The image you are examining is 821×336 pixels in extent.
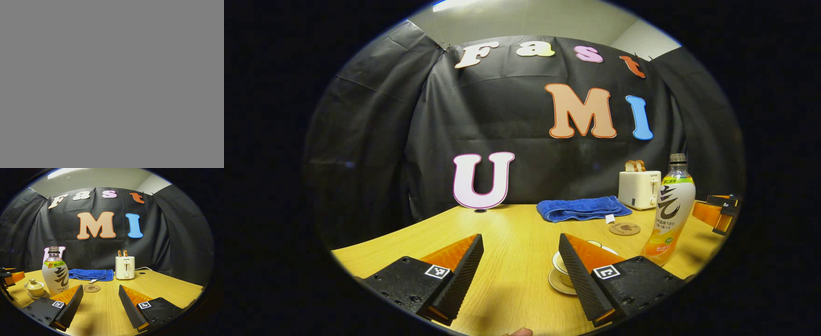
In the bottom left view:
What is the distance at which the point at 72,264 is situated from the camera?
0.674 m

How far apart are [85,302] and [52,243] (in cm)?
79.1

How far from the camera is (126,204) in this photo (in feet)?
2.331

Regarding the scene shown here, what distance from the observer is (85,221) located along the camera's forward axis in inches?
27.38

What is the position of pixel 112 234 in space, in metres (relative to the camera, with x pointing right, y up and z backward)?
(0.006, 0.192, -0.725)

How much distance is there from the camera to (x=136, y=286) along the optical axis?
344mm

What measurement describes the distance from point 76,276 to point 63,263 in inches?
17.35

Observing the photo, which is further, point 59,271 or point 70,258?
point 70,258

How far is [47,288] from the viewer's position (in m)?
0.247

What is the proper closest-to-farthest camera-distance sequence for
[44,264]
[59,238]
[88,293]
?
1. [44,264]
2. [88,293]
3. [59,238]

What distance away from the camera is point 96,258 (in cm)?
73.2

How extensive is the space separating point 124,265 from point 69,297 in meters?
0.401

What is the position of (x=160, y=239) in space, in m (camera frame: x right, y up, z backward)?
(0.554, 0.159, -0.721)

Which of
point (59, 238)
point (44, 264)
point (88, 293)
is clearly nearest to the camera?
point (44, 264)

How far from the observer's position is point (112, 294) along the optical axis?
28.4 cm

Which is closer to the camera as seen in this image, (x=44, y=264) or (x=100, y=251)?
(x=44, y=264)

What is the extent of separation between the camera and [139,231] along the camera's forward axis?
2.369 ft

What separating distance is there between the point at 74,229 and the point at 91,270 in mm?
511

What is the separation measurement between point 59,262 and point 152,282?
46.8 cm

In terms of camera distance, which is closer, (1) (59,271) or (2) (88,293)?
(1) (59,271)

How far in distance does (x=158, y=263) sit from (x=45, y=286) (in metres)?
1.038

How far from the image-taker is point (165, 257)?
2.366 ft

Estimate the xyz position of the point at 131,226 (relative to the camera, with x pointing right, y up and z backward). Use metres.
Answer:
(0.206, 0.296, -0.717)
